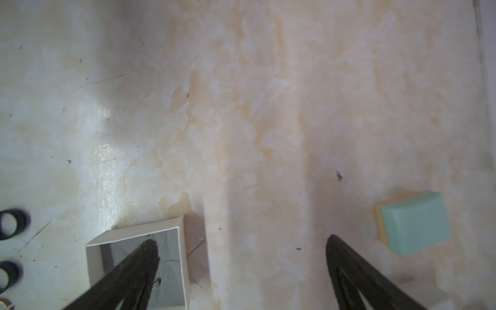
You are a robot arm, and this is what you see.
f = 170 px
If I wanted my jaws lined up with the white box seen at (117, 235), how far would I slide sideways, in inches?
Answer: 4.5 inches left, roughly.
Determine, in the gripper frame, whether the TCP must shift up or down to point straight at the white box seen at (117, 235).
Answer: You'd move down.
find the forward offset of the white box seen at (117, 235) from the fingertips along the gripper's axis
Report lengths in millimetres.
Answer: 46 millimetres forward.
